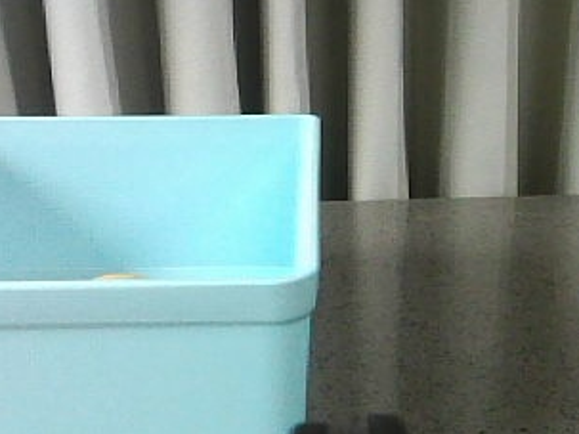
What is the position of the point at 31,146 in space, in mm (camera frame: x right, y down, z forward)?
(-161, -44, 606)

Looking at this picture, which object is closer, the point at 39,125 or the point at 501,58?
the point at 39,125

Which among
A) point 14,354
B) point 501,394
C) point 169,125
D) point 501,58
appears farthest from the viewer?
point 501,58

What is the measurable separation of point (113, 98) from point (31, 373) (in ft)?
1.56

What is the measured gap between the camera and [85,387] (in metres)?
0.31

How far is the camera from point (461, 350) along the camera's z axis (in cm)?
48.1

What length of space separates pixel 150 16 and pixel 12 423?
1.701 ft

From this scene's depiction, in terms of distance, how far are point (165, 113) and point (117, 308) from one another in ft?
1.66

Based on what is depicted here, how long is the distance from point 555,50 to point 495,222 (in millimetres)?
161

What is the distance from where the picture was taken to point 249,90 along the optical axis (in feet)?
2.54

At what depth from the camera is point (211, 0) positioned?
73.1 cm

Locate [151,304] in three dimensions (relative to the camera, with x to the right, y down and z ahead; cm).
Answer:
(-4.3, 2.8, 29.9)

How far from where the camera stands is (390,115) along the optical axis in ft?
2.46

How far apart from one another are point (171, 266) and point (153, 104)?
218mm

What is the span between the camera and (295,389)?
0.31 meters

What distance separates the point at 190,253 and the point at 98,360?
31.5cm

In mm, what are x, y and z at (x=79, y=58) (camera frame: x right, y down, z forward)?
(-162, -122, 748)

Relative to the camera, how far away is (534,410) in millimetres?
415

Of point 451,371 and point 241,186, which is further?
point 241,186

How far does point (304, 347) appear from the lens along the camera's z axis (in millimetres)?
309

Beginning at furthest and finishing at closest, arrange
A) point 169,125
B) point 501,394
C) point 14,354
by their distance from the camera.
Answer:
point 169,125 → point 501,394 → point 14,354

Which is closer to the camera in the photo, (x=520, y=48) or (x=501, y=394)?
(x=501, y=394)

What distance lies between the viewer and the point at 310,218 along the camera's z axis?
371 mm
